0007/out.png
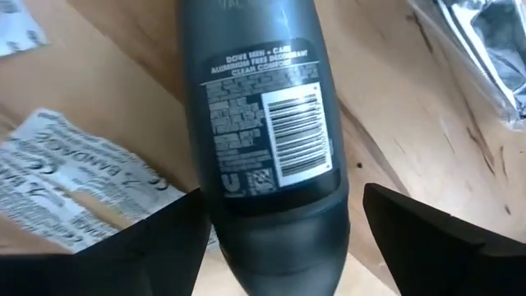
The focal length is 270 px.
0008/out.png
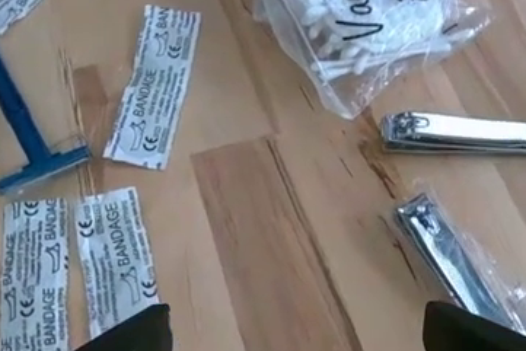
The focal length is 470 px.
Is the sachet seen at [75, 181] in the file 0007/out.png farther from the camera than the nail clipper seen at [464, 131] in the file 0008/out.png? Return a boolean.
False

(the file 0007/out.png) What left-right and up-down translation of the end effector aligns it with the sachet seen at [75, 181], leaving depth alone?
Left: 8.4 centimetres, then up: 0.9 centimetres.

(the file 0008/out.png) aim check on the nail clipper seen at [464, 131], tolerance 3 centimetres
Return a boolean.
False

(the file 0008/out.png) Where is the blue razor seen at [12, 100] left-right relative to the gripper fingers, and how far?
Left: 12.0 centimetres.

